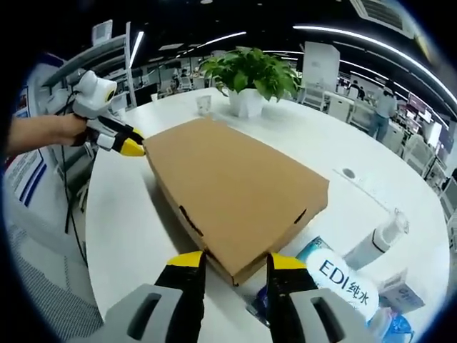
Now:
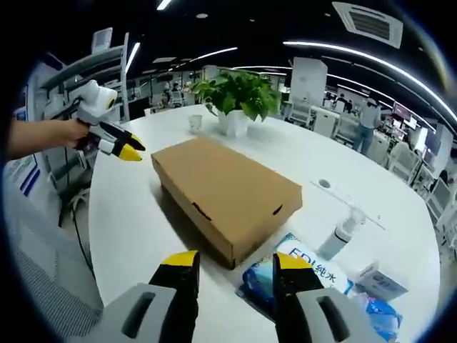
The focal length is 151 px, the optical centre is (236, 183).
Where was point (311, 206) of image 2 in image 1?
[336, 202]
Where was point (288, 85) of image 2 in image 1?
[300, 70]
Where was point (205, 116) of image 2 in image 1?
[215, 97]
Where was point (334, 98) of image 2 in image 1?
[347, 84]
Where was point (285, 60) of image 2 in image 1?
[296, 45]
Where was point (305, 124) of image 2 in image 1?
[320, 109]
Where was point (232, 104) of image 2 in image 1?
[244, 82]
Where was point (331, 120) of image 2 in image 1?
[346, 106]
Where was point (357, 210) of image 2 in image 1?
[401, 215]
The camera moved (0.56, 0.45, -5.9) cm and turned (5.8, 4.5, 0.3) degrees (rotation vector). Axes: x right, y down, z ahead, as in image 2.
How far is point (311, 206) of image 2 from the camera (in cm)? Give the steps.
Same point in image 1: (336, 202)
Lens distortion: too large to triangulate
Depth by eye ~ 32.4 cm
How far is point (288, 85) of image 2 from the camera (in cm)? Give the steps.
Same point in image 1: (300, 70)
Lens distortion: too large to triangulate
Depth by eye ~ 462.4 cm
